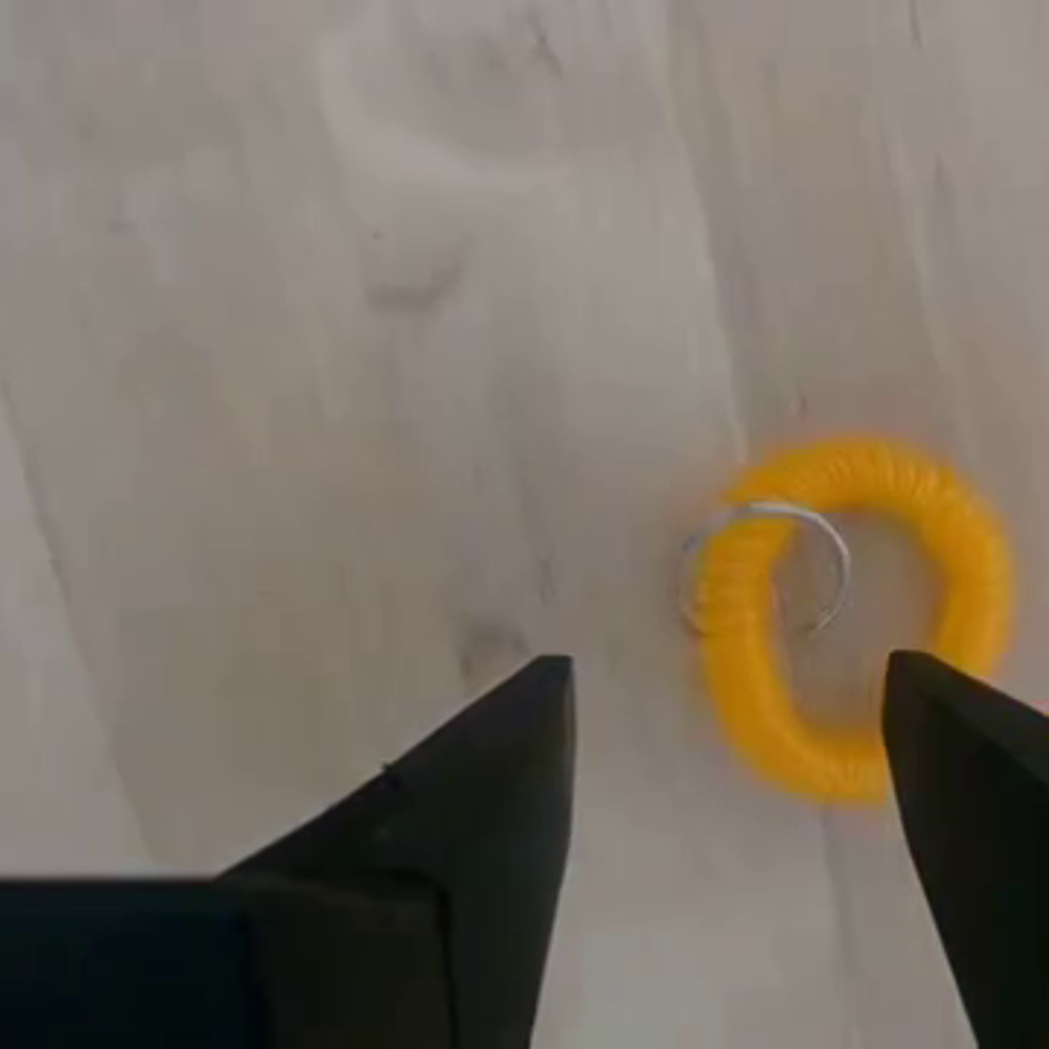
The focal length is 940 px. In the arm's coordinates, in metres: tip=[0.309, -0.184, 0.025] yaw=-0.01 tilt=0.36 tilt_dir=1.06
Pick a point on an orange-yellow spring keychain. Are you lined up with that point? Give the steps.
Orange-yellow spring keychain: at (840, 476)
Where the gripper would land: (667, 645)
Gap right in the image ≈ 0.024 m
Gap up in the image ≈ 0.025 m
Image right, in the arm's axes = (cos(yaw), sin(yaw)) = (cos(-0.01), sin(-0.01)) = (1.000, -0.010)
Image up, in the arm's axes = (-sin(yaw), cos(yaw)) = (0.010, 1.000)
Move = gap right × image right + gap up × image up = 0.024 × (1.000, -0.010) + 0.025 × (0.010, 1.000) = (0.024, 0.025) m
New position = tip + move = (0.309, -0.184) + (0.024, 0.025) = (0.333, -0.159) m
Distance to move = √(0.024² + 0.025²) = 0.035 m
Lined up (within 0.02 m)? 0.035 ≥ 0.02, so no
